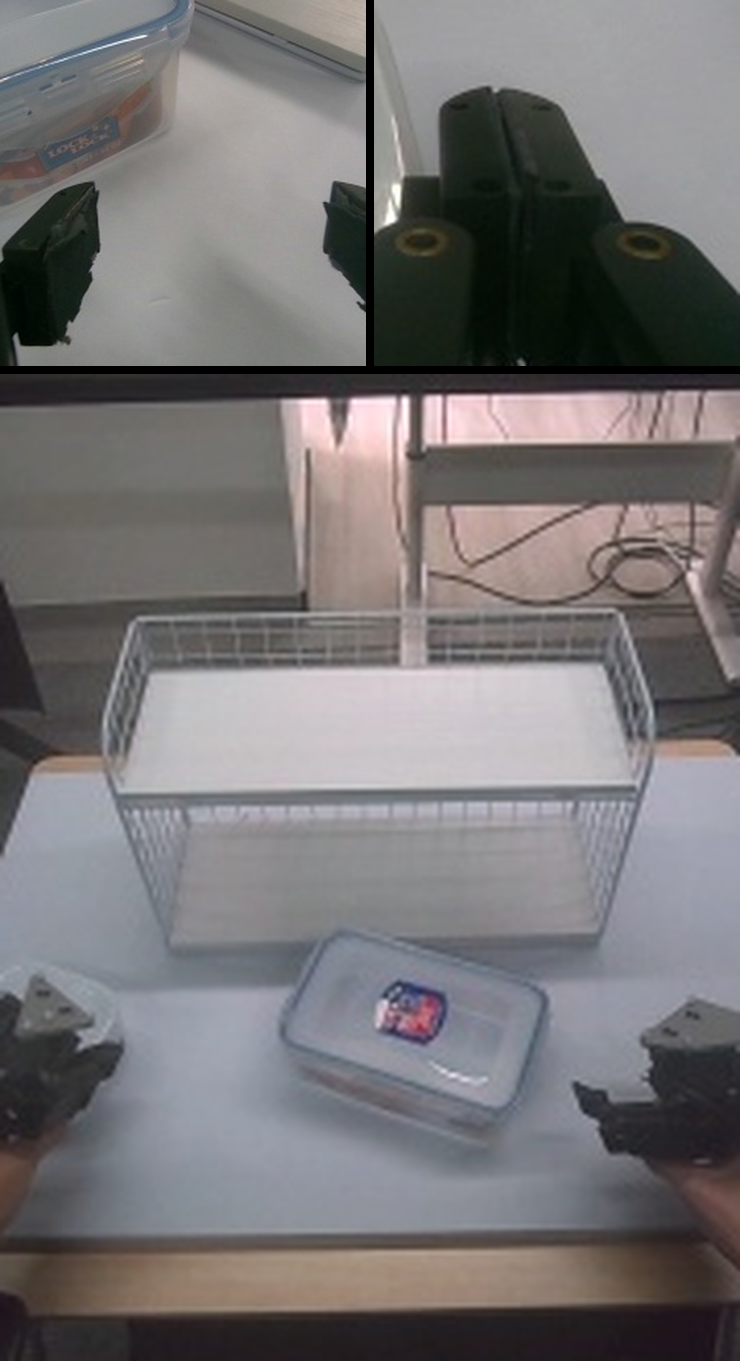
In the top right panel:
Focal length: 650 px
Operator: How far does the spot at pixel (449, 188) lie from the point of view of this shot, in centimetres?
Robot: ~8.6 cm.
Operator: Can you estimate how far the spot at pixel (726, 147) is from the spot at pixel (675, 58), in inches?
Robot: ~1.1 in.
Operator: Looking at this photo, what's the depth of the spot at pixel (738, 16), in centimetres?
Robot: ~17.8 cm.
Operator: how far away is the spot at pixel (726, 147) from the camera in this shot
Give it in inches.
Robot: ~6.5 in.
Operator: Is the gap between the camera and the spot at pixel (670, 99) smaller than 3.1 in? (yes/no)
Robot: No.
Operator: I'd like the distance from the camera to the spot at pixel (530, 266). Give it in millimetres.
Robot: ~86 mm.
